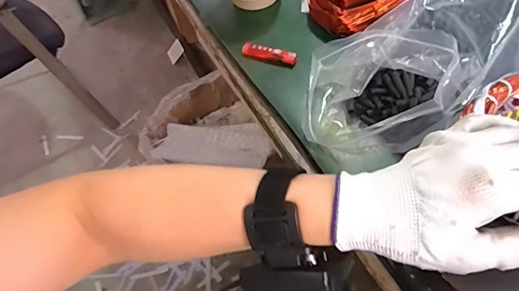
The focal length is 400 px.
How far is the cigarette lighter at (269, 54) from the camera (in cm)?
60.1
